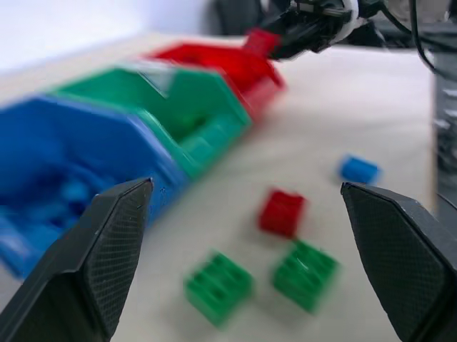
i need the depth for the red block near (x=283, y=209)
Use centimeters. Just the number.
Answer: 22.3
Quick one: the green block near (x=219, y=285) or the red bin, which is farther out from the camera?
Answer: red bin
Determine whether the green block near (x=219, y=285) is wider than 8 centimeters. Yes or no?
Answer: no
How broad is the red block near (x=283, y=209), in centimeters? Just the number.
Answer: 2.8
